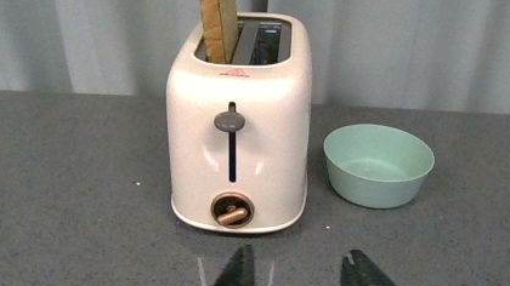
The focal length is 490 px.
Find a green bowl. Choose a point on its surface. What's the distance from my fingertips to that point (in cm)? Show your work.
Where the fingertips would meet: at (295, 265), depth ≈ 10.2 cm
Green bowl: at (379, 165), depth ≈ 58.3 cm
Ahead = object depth − fingertip depth = 58.3 − 10.2 = 48.1 cm
Right of the fingertips ≈ 14.3 cm
Down from the fingertips ≈ -1.9 cm
Total distance = √(ahead² + right² + down²) = √(48.1² + 14.3² + (-1.9)²) = 50.2 cm
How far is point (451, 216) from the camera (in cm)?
50.9
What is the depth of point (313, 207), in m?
0.520
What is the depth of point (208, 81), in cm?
39.5
